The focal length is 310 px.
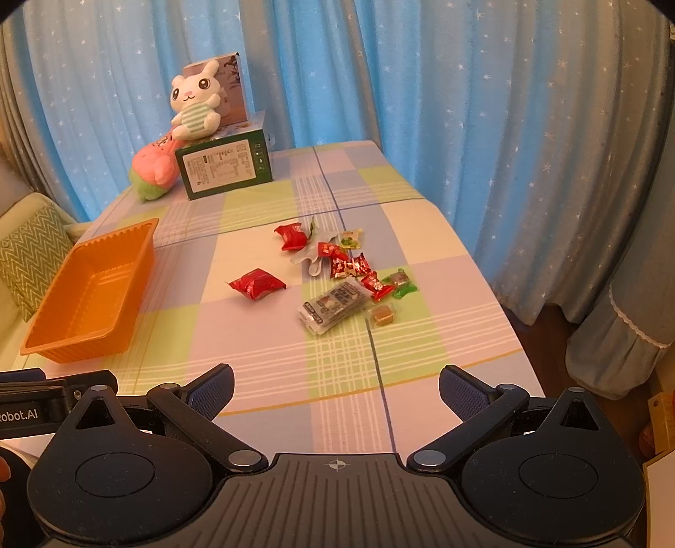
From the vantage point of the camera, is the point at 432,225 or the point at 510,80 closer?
the point at 432,225

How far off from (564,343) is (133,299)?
1.543 meters

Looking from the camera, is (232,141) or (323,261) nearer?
(323,261)

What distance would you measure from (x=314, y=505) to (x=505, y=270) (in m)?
1.359

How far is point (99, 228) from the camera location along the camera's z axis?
2.086ft

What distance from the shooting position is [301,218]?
0.545 metres

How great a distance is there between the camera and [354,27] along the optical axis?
23.49 inches

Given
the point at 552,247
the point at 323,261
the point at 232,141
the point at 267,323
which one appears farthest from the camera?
the point at 552,247

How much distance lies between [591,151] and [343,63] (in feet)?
2.636

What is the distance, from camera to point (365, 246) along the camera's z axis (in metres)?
0.471

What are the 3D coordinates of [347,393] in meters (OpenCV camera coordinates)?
(0.011, 0.101, 0.304)

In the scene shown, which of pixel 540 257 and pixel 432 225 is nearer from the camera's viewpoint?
pixel 432 225

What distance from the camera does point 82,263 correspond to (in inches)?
18.43

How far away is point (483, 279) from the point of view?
398mm

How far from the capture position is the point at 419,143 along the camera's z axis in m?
0.907

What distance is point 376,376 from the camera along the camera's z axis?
0.315m

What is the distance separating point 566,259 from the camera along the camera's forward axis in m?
0.952

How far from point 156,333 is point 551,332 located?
1480 mm

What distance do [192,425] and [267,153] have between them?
2.167 ft

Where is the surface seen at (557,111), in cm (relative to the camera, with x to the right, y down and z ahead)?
(68.9, -56.3, 68.2)

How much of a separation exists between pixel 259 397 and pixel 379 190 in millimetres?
453

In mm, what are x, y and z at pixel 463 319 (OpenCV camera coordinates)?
(151, 33, 355)

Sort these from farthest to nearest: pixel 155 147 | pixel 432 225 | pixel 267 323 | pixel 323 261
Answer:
pixel 155 147 → pixel 432 225 → pixel 323 261 → pixel 267 323
